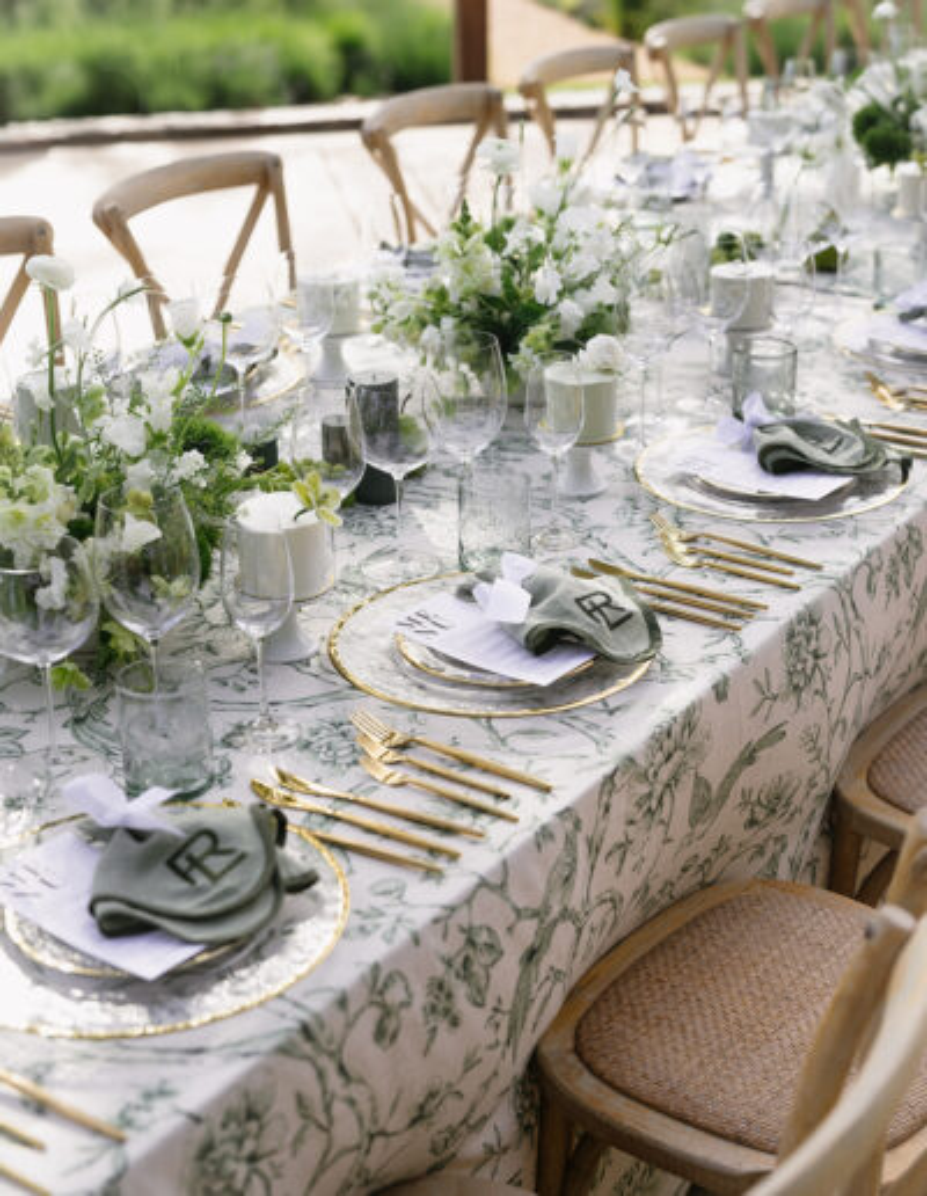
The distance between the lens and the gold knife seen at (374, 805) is 7.4 ft.
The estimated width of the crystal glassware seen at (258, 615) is 0.2 ft.
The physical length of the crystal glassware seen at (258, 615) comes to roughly 0.7 ft.
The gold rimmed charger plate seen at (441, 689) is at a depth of 8.1 ft.
